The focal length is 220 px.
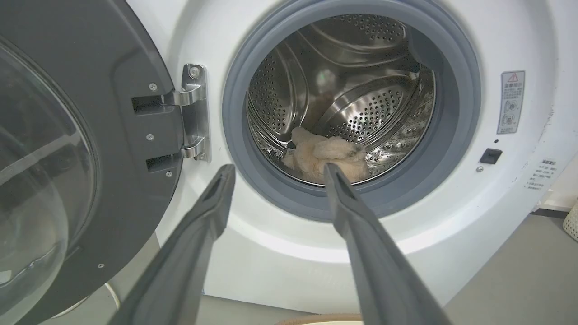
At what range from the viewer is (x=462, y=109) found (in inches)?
10.45

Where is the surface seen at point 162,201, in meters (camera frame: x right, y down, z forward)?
(-0.165, 0.061, 0.297)

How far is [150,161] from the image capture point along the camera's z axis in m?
0.27

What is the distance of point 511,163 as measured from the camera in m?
0.29

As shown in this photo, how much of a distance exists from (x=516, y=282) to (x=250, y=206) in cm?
90.6

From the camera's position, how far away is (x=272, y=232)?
411 mm

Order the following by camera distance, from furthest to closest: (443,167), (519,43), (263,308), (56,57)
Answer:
(263,308) > (443,167) > (519,43) > (56,57)

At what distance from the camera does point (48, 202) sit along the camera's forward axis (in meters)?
0.16

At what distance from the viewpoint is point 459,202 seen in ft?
1.10

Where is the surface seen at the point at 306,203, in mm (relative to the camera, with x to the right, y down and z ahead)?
(39, 82, 384)

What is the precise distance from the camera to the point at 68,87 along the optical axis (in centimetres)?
18.9

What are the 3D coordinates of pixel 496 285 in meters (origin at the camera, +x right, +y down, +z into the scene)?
(0.661, 0.401, 0.639)

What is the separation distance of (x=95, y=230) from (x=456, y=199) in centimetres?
50.1

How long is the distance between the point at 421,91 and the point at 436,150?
346mm

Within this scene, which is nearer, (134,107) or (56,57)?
(56,57)

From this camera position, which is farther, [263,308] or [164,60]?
[263,308]

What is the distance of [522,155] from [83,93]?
51.3 cm

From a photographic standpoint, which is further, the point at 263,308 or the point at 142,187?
the point at 263,308

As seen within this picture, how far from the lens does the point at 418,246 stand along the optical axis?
36.8cm

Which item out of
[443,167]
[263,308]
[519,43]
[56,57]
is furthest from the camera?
[263,308]

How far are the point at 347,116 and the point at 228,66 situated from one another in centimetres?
48.9

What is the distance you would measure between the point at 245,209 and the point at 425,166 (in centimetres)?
30.4

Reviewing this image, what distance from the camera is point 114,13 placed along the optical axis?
0.608 ft
